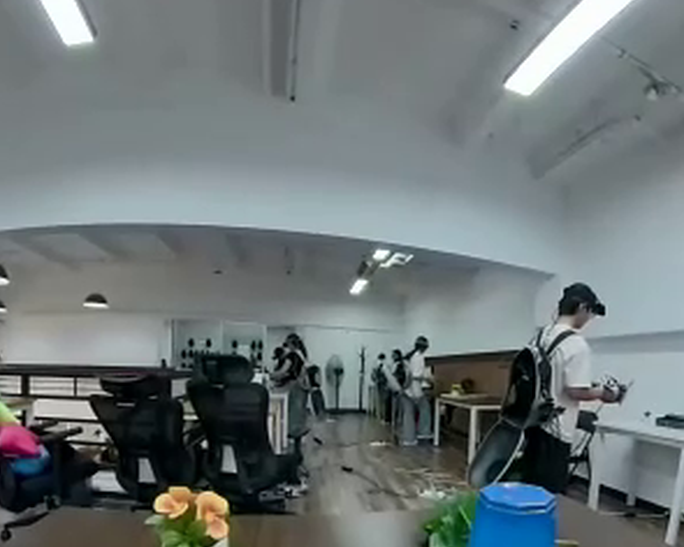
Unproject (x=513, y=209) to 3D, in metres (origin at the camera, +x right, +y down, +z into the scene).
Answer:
(1.592, -0.677, 3.187)

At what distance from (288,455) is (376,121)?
9.474 feet

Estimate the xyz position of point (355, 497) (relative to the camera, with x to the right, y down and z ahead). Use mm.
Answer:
(64, 1771, 2415)

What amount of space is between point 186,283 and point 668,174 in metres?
5.449

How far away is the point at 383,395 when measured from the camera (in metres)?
4.876

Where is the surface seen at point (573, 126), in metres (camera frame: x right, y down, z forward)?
(1.924, -1.416, 2.728)

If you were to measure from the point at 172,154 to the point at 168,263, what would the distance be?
90.04 inches

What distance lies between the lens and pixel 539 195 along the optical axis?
3.272m

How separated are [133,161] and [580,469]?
15.241ft

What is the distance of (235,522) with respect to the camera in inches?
22.00

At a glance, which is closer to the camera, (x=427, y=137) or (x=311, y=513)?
(x=311, y=513)

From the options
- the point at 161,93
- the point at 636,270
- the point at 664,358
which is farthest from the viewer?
the point at 161,93

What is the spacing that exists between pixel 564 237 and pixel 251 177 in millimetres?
2935

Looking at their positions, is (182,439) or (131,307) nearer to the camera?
(182,439)

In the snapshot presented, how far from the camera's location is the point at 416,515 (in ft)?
1.939

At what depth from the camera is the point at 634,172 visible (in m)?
2.413

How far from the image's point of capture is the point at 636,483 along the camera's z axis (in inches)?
70.68

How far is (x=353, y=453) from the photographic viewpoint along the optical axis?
3.920m

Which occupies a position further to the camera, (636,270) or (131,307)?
(131,307)

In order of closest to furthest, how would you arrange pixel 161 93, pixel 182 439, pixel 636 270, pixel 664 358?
pixel 182 439 → pixel 664 358 → pixel 636 270 → pixel 161 93

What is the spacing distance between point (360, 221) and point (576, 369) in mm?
2014

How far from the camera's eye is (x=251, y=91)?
3.192 metres

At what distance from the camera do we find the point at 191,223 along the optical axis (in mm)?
2819
